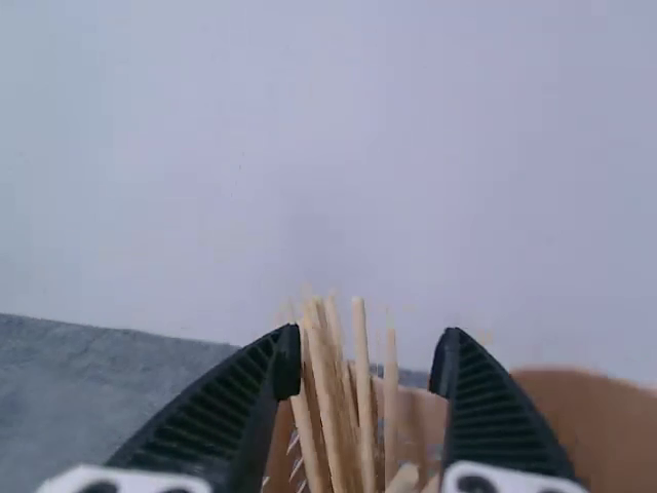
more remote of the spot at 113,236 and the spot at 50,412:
the spot at 113,236
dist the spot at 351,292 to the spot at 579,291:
192 mm
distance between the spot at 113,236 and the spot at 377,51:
304 mm
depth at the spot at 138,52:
375 mm
